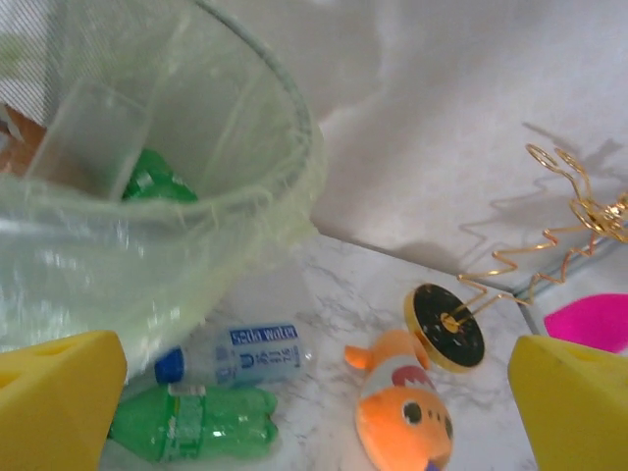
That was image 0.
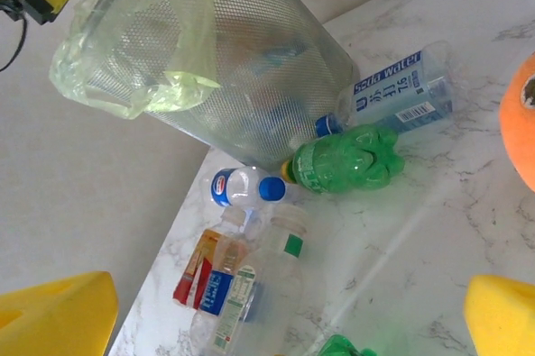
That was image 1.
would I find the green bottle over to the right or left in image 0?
left
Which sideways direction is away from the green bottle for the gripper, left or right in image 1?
left
